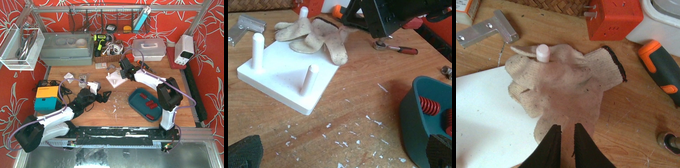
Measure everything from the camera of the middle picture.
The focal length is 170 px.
What is the depth separation between the surface at (362, 18) and the surface at (415, 23), the farther of the two? About 0.366 m.
I want to know how far the flat white plastic peg plate seen at (287, 74) is from the camera. About 0.268 m.
If you measured straight from the surface at (283, 106) to the flat white plastic peg plate seen at (287, 74) with a ruler, what would you get? About 0.052 m.
